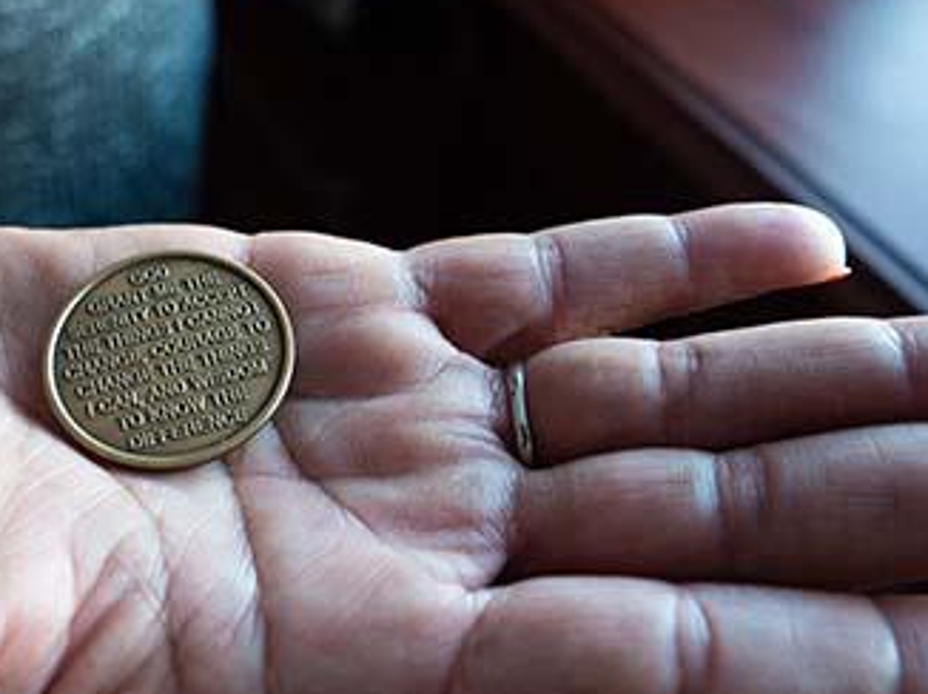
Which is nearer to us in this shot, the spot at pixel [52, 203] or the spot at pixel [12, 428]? The spot at pixel [12, 428].
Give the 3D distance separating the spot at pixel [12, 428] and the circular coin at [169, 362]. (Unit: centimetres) Approximately 2.9 centimeters.
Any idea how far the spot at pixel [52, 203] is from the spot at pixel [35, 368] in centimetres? Approximately 7.8 centimeters.
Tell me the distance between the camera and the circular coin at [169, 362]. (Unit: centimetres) Approximately 28.9 centimeters.
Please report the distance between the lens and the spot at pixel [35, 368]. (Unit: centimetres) Approximately 27.9 centimeters.
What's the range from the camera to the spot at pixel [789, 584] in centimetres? Approximately 25.8 centimeters.
